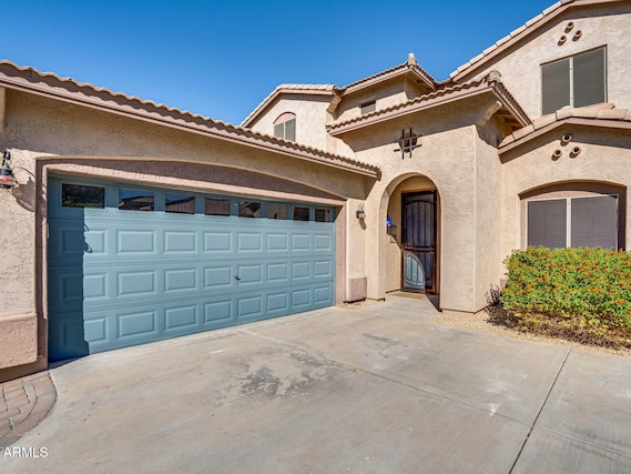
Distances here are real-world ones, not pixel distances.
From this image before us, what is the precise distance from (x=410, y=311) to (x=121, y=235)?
7087 millimetres

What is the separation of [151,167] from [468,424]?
250 inches

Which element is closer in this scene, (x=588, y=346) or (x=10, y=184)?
(x=10, y=184)

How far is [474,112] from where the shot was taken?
25.9ft

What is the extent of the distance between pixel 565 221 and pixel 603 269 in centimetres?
290

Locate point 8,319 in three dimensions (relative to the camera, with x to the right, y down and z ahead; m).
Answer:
(-4.37, 1.17, 4.78)

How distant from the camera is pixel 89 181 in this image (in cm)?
570

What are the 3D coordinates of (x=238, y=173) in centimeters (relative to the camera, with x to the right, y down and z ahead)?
(-170, -142, 740)

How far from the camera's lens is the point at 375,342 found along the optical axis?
6.37 meters

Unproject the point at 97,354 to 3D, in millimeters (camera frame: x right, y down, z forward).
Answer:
(-3771, 2032, 5771)

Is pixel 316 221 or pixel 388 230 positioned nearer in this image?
pixel 316 221

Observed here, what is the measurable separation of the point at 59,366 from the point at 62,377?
1.83 feet

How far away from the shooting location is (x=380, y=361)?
5.41m

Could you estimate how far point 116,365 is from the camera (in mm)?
5279

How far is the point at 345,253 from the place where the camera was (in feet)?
32.2

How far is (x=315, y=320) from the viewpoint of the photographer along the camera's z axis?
811cm

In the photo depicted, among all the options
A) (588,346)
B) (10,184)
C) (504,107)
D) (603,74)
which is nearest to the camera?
(10,184)

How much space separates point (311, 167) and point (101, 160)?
4.75m

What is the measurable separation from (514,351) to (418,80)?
32.2 ft

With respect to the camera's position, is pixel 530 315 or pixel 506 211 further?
pixel 506 211

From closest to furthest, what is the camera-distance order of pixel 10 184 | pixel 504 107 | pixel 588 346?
pixel 10 184
pixel 588 346
pixel 504 107

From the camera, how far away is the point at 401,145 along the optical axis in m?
9.29

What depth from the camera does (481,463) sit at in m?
2.94
